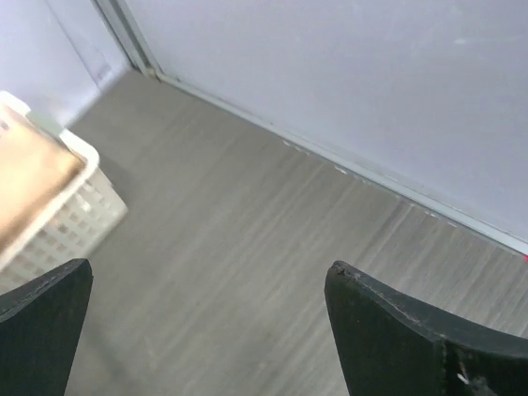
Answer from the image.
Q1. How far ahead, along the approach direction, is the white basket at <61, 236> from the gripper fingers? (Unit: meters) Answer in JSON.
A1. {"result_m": 0.15}

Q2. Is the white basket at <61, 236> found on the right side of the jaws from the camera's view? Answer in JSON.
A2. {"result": false}

